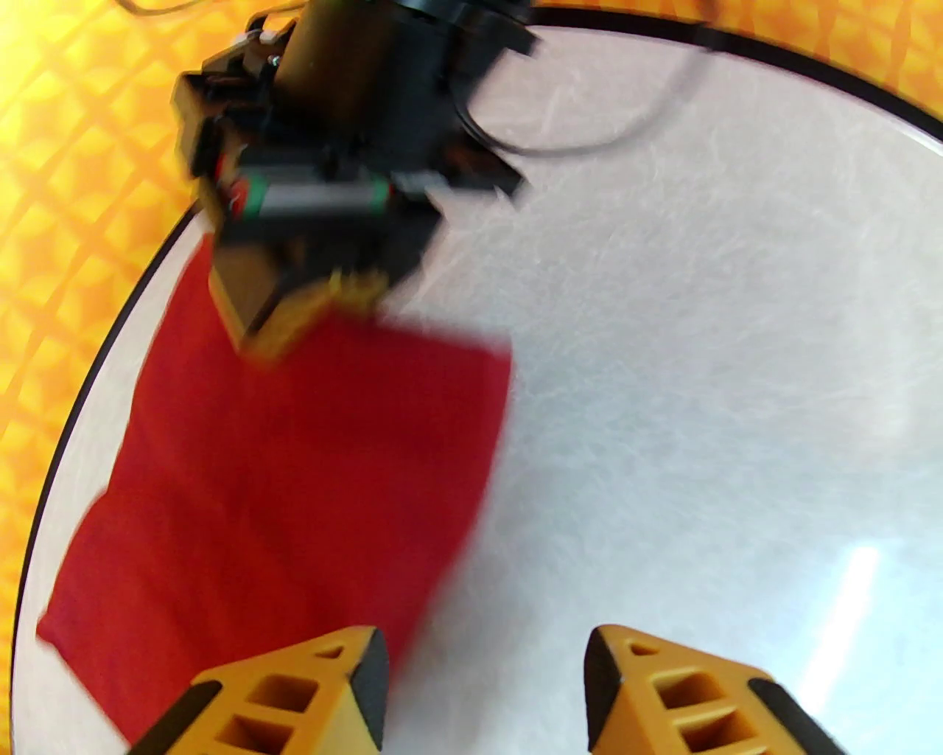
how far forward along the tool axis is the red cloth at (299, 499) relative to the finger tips 102 mm.
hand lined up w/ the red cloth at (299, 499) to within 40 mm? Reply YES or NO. NO.
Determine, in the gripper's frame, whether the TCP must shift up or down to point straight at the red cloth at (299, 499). Down.
